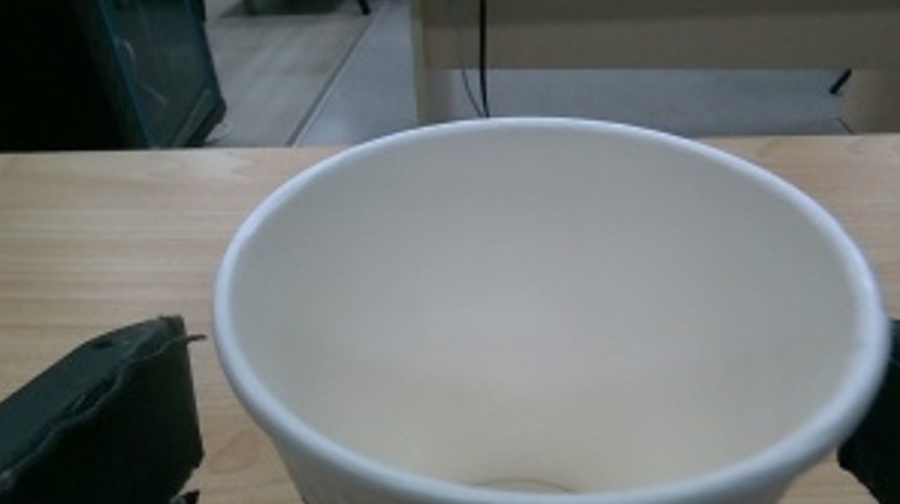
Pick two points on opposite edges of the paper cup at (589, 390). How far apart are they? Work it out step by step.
Actual span ≈ 5.5 cm
Edges: (234, 390), (874, 390)
Apparent span = 874 − 234 = 640 px
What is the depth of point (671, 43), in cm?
131.8
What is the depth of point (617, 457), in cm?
12.9
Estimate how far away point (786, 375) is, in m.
0.075
